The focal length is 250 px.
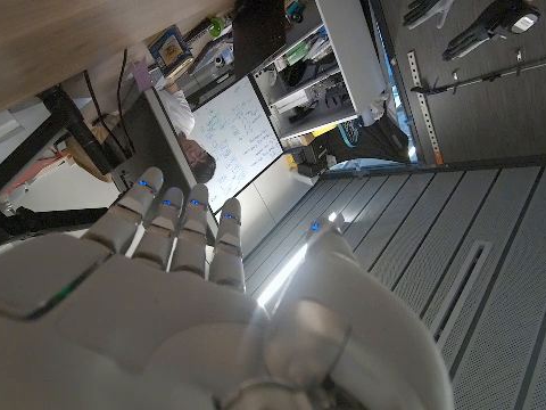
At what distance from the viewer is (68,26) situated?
0.298 metres

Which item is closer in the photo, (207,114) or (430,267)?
(430,267)

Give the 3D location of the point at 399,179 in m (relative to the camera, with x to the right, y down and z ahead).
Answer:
(1.212, -0.229, 2.682)

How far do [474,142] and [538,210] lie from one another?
24.59 inches

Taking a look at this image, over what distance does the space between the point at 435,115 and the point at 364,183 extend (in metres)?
0.872

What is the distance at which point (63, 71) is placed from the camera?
1.236ft

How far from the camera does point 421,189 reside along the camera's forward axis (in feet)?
7.877

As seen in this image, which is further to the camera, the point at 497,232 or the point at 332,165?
the point at 332,165

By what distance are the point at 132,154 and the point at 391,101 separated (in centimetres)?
237.8

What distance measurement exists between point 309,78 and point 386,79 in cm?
60.8

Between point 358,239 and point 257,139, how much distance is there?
1214 mm

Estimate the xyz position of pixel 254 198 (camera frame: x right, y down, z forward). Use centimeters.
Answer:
(-23.0, -6.4, 282.0)

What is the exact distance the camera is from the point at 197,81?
200.8 centimetres

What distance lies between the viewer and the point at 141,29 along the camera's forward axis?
441mm

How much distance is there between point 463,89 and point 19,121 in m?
2.441

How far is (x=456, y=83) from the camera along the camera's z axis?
1.976 metres

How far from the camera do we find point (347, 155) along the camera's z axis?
115.65 inches

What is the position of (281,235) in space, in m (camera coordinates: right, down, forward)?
(0.071, 0.303, 2.764)

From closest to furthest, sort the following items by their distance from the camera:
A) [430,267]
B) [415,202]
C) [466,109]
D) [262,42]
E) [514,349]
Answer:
[262,42] < [514,349] < [430,267] < [466,109] < [415,202]

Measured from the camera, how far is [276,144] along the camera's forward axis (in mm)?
2532

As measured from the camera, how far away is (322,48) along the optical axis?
201.5 centimetres

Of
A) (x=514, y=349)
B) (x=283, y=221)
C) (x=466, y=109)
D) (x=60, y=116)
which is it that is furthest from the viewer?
(x=283, y=221)
